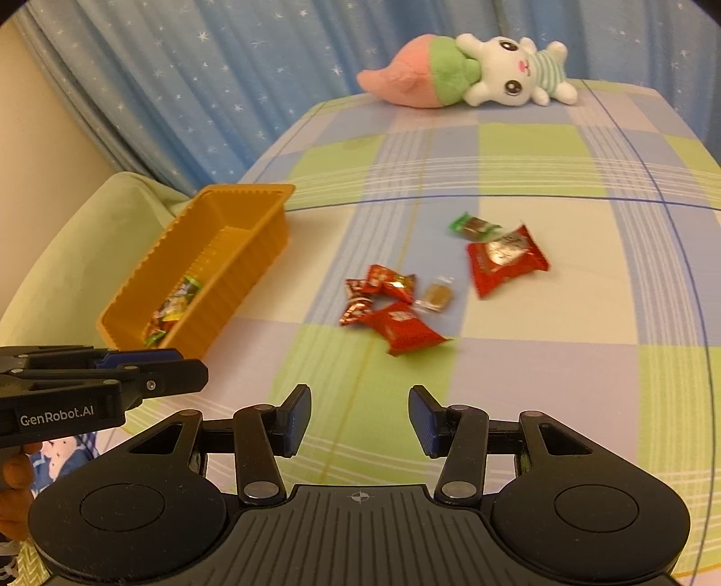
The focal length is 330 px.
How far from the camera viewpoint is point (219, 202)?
0.455m

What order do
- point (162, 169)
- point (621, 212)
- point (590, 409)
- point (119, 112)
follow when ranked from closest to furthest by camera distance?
1. point (590, 409)
2. point (621, 212)
3. point (119, 112)
4. point (162, 169)

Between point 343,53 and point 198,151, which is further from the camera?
point 198,151

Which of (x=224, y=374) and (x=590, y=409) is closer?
(x=590, y=409)

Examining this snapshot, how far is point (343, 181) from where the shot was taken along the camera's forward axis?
17.33 inches

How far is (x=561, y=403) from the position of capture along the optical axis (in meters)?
0.194

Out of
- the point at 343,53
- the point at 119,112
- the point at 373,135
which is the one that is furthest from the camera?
the point at 119,112

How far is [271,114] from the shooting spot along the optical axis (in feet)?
2.772

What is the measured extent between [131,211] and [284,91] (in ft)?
2.429

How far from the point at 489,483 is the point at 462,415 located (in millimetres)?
127

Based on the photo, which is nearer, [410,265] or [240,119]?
[410,265]

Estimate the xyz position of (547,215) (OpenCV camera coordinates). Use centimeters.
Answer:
(18.6, -9.6, 28.7)

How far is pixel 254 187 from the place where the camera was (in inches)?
15.34

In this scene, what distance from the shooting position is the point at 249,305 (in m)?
0.363

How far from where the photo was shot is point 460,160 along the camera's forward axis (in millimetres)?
379

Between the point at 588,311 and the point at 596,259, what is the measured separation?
0.058 meters

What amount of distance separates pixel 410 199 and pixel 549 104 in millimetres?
318

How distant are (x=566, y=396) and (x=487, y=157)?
0.999 ft

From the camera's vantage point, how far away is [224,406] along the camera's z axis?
0.969ft

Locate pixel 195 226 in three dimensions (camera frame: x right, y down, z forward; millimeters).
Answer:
(-246, -130, 454)

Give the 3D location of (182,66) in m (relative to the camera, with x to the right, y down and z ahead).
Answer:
(-0.563, -0.786, 0.751)

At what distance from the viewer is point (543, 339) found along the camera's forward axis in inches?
8.88

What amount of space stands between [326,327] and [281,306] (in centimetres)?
6.5
